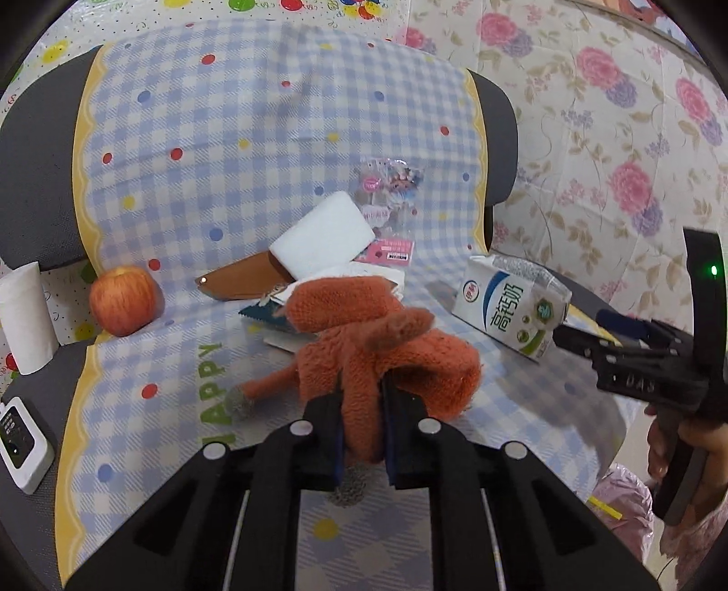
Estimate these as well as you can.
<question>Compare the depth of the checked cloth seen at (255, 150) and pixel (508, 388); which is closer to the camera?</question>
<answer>pixel (508, 388)</answer>
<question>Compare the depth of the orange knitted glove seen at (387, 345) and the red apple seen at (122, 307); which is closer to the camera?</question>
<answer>the orange knitted glove</answer>
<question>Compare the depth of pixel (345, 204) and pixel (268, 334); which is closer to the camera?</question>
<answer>pixel (268, 334)</answer>
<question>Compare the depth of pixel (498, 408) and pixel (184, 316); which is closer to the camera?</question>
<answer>pixel (498, 408)</answer>
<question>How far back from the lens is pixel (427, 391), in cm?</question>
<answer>11.7 centimetres</answer>
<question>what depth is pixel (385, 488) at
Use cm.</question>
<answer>12.0 centimetres</answer>
